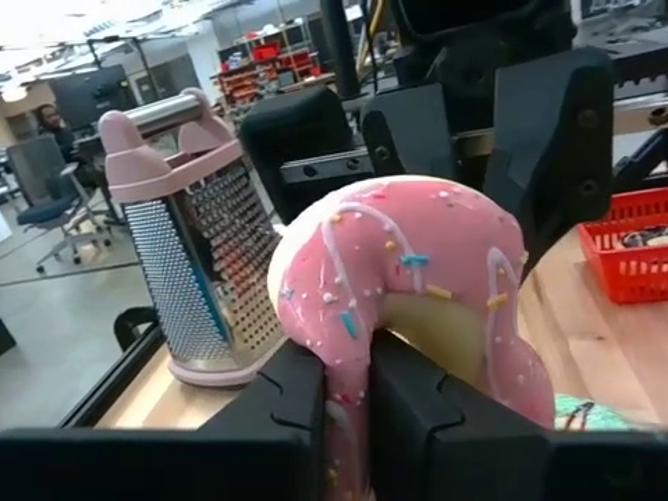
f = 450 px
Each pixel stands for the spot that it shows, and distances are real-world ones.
### Can you measure the spot at <356, 95> to the spot at <539, 205>? Tell me briefly.
That's roughly 88.0 centimeters.

### What depth would a depth sensor at the camera report for the spot at <515, 240>? Tell me briefly.
About 9.7 centimeters.

### i need the depth for the spot at <608, 256>
Tell me briefly.
Somewhere near 37.1 centimeters.

### what depth is the spot at <164, 29> at
Tell me briefly.
Close to 479.0 centimeters.

### Please verify whether the lens is less than 23 centimeters from the spot at <522, 52>.
Yes.

